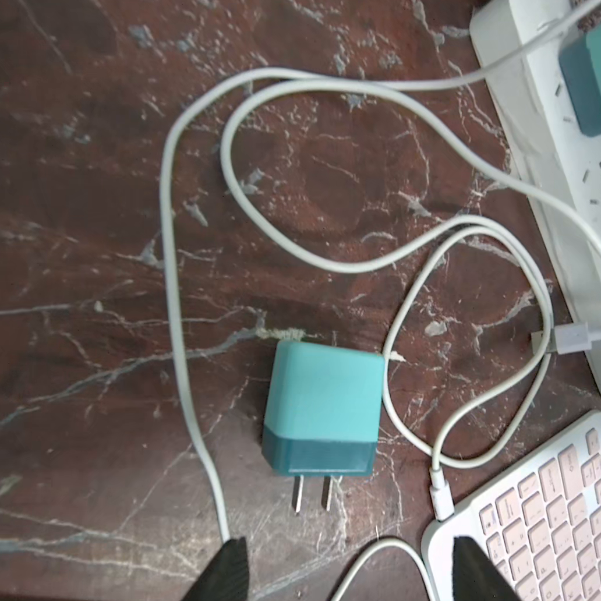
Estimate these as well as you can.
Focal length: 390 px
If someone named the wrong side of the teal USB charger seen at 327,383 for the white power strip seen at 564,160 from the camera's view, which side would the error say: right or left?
left
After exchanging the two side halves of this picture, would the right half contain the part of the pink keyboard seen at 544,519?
no
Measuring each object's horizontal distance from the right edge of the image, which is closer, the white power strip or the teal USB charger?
the white power strip
